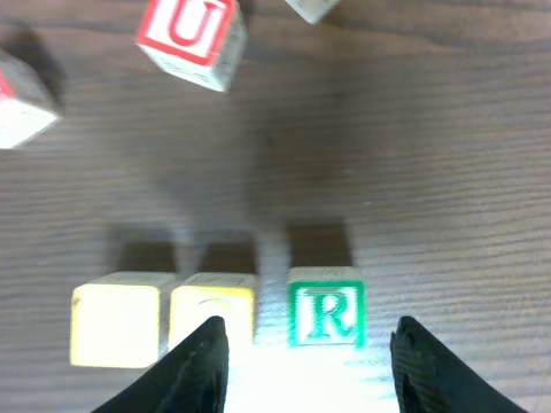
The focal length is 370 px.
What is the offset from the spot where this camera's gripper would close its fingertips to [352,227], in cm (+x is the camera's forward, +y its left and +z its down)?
(7.6, -2.9, -2.4)

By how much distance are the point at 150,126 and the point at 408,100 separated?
0.393 feet

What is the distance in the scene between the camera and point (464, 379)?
6.3cm

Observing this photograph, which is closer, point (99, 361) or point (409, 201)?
point (99, 361)

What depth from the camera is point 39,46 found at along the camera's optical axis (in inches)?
7.01

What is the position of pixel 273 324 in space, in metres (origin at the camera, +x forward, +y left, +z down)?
(0.173, 0.001, 0.054)

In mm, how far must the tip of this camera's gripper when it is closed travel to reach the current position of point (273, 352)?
85

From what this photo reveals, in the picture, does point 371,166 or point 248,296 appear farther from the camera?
point 371,166

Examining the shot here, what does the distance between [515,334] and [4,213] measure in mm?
244

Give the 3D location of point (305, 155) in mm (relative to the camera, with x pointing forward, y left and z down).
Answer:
(172, -14, -24)

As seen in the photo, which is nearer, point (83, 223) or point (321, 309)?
point (321, 309)

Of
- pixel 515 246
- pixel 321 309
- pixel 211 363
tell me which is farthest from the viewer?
pixel 515 246

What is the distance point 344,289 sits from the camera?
0.462 ft

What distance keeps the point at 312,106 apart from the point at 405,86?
0.045m

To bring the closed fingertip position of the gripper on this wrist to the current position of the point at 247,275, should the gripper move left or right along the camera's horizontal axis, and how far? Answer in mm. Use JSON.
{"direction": "left", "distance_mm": 20}

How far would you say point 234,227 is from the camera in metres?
0.174

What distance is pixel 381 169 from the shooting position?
17.1cm

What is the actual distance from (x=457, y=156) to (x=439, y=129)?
0.016m

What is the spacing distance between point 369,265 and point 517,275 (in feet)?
0.235

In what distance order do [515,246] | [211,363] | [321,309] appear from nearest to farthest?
[211,363], [321,309], [515,246]

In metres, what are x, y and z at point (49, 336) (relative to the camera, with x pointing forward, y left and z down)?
(0.178, 0.102, 0.059)

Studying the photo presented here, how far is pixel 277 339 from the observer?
0.567 ft

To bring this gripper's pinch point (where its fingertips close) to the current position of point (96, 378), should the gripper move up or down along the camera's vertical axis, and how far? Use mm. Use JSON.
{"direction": "down", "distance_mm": 45}

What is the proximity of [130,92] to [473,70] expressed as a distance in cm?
16.1

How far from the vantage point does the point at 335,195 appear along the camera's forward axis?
172 millimetres

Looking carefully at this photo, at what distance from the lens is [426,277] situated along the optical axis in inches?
6.67

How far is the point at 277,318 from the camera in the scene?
173 mm
